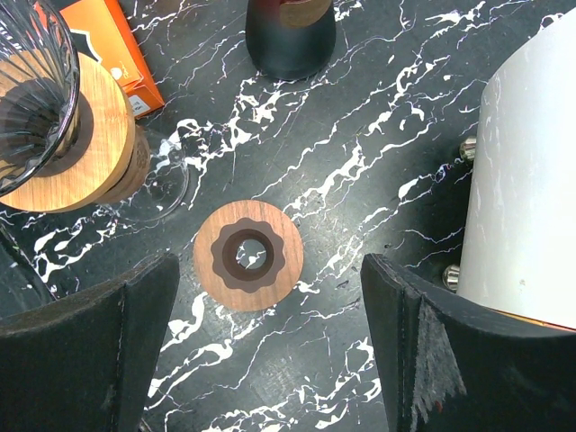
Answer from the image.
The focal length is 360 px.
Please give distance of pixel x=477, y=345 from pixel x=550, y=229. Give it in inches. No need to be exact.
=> 6 inches
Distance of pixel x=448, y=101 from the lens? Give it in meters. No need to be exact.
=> 0.36 meters
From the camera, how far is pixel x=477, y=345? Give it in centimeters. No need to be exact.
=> 6 centimeters
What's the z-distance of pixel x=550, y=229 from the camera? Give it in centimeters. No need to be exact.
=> 17 centimeters
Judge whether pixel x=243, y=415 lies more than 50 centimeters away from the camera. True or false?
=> false
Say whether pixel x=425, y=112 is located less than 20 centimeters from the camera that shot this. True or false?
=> false
